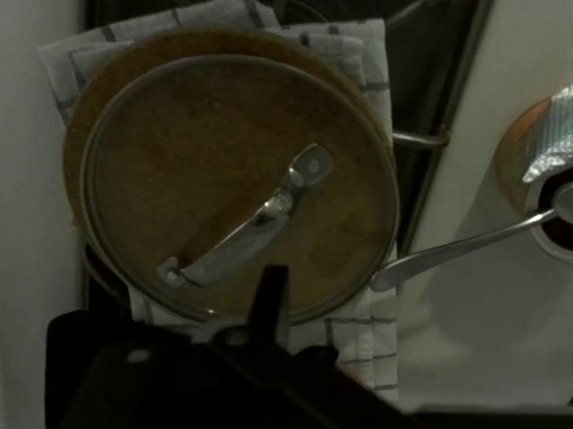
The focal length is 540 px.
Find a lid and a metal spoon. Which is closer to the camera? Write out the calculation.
Lid: at (201, 132), depth ≈ 27.4 cm
Metal spoon: at (399, 270), depth ≈ 31.8 cm
Depths: 27.4 < 31.8
Closer to the camera: lid
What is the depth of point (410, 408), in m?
0.441
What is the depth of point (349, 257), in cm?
31.4
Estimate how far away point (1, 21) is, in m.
0.295
